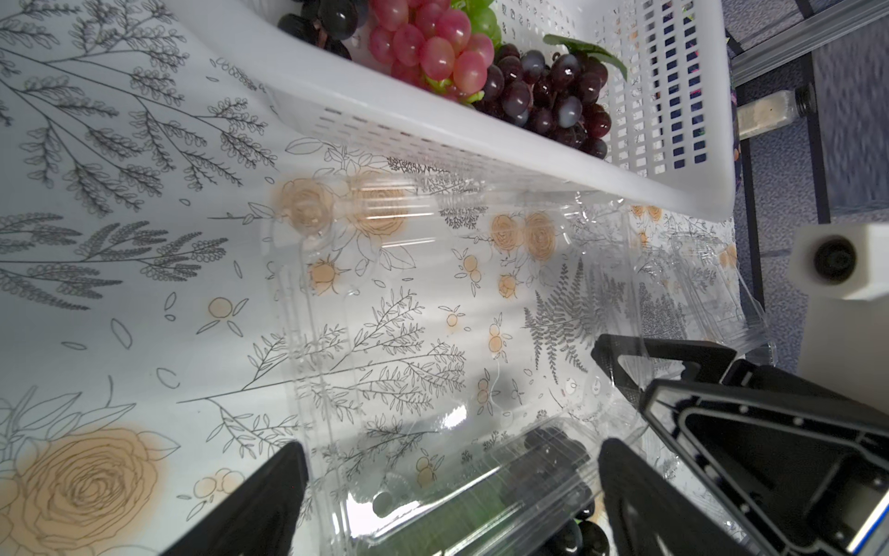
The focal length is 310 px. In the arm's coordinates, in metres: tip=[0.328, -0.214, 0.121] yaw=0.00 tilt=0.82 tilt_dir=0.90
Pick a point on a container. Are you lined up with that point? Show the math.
Container: pixel (452, 288)
Going straight down, the gripper lands at: (350, 392)
Offset right in the image ≈ 0.068 m
Offset up in the image ≈ 0.060 m
Image right, in the arm's axes = (cos(yaw), sin(yaw)) = (cos(0.00), sin(0.00)) = (1.000, 0.000)
Image up, in the arm's axes = (-sin(yaw), cos(yaw)) = (0.000, 1.000)
Move = offset right × image right + offset up × image up = 0.068 × (1.000, 0.000) + 0.060 × (0.000, 1.000) = (0.068, 0.060) m
Target = tip + move = (0.328, -0.214) + (0.068, 0.060) = (0.396, -0.154) m
Length of the move = √(0.068² + 0.060²) = 0.091 m
Lined up (within 0.02 m)? 0.091 ≥ 0.02, so no
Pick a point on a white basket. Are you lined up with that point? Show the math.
White basket: pixel (671, 168)
Going straight down, the gripper lands at: (350, 392)
Offset right in the image ≈ 0.241 m
Offset up in the image ≈ 0.158 m
Image right, in the arm's axes = (cos(yaw), sin(yaw)) = (cos(0.00), sin(0.00)) = (1.000, 0.000)
Image up, in the arm's axes = (-sin(yaw), cos(yaw)) = (0.000, 1.000)
Move = offset right × image right + offset up × image up = 0.241 × (1.000, 0.000) + 0.158 × (0.000, 1.000) = (0.241, 0.158) m
Target = tip + move = (0.328, -0.214) + (0.241, 0.158) = (0.569, -0.056) m
Length of the move = √(0.241² + 0.158²) = 0.288 m
Lined up (within 0.02 m)? 0.288 ≥ 0.02, so no
